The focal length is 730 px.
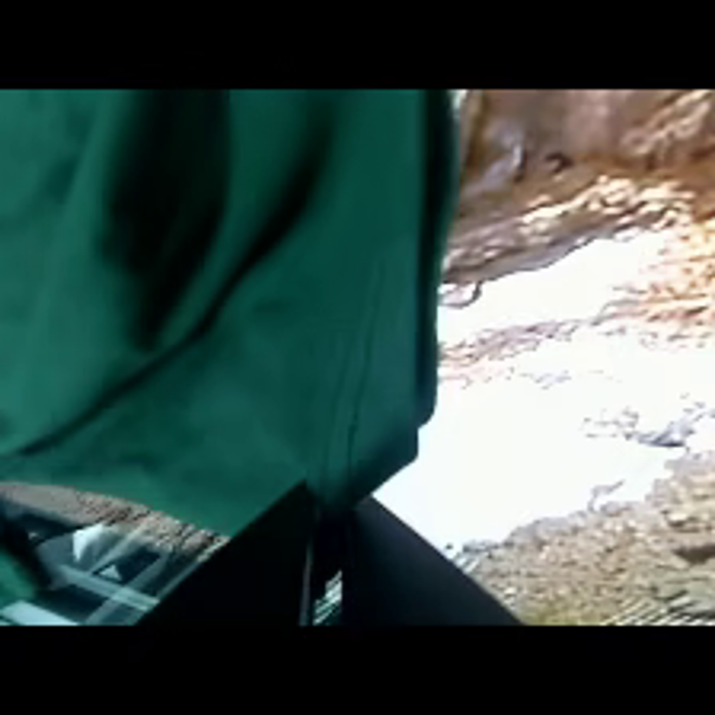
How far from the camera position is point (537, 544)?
0.283 m

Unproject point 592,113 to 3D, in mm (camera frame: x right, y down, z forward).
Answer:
(79, -80, 208)

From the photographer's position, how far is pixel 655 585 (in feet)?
0.866

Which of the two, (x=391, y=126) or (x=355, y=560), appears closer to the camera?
(x=355, y=560)

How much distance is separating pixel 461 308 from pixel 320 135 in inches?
2.97

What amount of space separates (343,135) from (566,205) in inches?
2.91

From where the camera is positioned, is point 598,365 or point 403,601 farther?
point 598,365

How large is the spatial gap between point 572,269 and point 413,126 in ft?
0.221

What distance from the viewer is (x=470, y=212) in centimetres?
23.9

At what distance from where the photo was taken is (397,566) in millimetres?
141

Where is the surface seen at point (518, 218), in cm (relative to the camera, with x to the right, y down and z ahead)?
(6.6, -5.7, 23.2)

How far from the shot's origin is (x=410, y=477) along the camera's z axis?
303mm

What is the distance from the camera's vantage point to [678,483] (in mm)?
243

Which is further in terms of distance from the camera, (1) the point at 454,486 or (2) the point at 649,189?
(1) the point at 454,486

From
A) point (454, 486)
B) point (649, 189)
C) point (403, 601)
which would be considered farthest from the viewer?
point (454, 486)

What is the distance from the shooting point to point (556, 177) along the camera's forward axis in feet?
0.722

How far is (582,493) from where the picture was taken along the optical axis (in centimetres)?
26.3

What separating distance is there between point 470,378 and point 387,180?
0.252 feet

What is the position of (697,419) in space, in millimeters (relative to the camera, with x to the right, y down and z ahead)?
(121, 7, 230)

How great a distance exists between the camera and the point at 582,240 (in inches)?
8.82

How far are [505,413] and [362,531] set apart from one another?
0.403 feet

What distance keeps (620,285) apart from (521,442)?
69 mm

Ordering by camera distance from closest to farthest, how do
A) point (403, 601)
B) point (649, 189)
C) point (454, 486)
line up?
point (403, 601)
point (649, 189)
point (454, 486)
